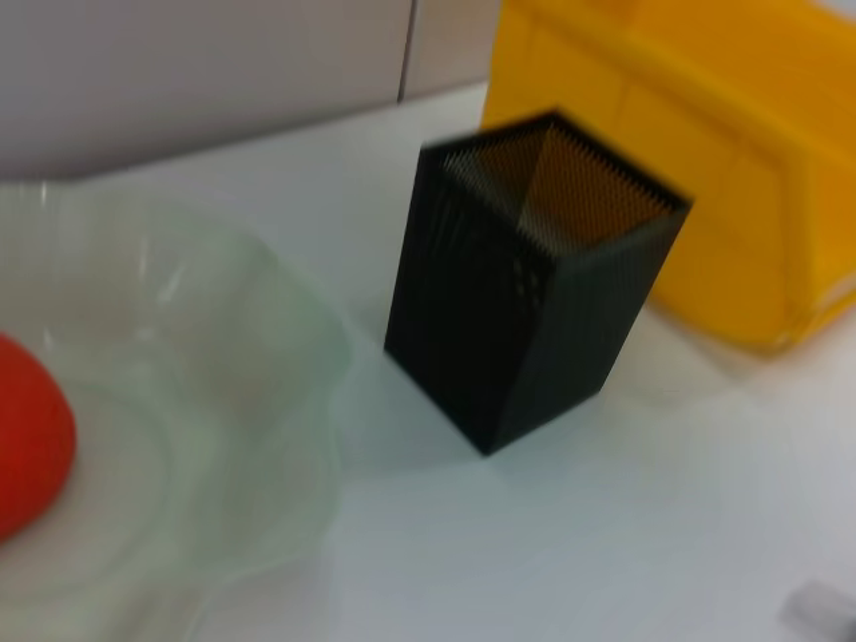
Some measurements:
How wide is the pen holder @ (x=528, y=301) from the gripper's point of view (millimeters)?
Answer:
My estimate is 102 millimeters.
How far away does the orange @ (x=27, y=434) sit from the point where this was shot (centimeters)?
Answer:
Its depth is about 25.0 centimeters.
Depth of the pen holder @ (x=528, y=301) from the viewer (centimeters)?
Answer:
The pen holder @ (x=528, y=301) sits about 27.3 centimeters away.
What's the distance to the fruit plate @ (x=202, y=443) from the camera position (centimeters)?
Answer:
Somewhere near 31.2 centimeters.
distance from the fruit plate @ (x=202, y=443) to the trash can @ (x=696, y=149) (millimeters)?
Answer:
About 240 millimeters apart.
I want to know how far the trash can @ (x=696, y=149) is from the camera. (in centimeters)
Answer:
I'd estimate 35.6 centimeters.
